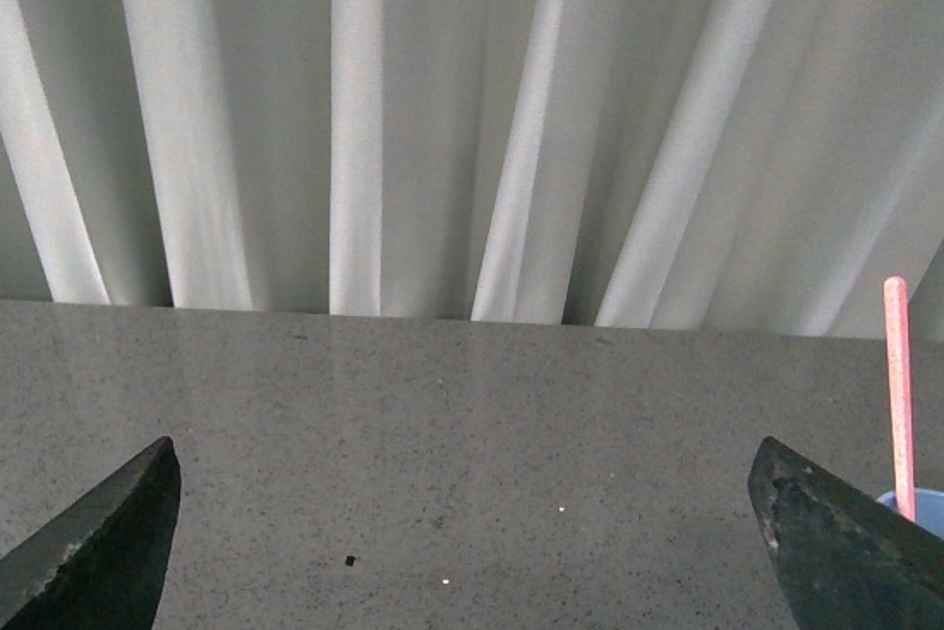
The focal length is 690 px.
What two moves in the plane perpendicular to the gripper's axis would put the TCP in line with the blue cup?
right by 26.0 cm, down by 17.9 cm

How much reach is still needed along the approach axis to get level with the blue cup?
approx. 17.0 cm

